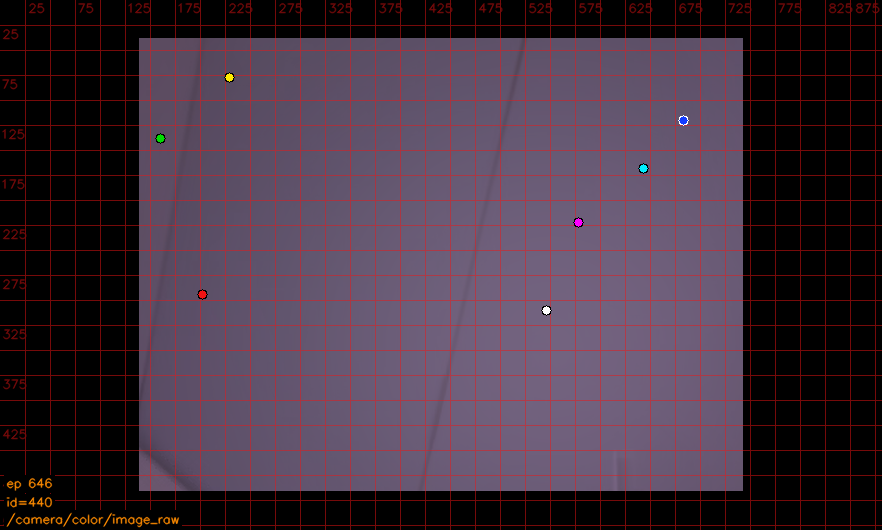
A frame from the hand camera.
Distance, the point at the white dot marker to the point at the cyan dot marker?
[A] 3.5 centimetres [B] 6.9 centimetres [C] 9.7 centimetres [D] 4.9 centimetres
[C] 9.7 centimetres
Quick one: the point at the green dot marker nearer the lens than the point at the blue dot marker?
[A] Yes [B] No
[B] No
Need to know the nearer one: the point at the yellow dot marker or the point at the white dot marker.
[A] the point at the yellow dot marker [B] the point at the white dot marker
[B] the point at the white dot marker
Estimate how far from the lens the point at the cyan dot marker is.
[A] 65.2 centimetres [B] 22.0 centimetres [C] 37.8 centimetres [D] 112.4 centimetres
[C] 37.8 centimetres
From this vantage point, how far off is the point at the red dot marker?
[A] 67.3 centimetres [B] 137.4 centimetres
[A] 67.3 centimetres
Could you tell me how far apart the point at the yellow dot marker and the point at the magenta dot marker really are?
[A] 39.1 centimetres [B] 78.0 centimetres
[A] 39.1 centimetres
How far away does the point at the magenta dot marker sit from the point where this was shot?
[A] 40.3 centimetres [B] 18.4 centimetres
[A] 40.3 centimetres
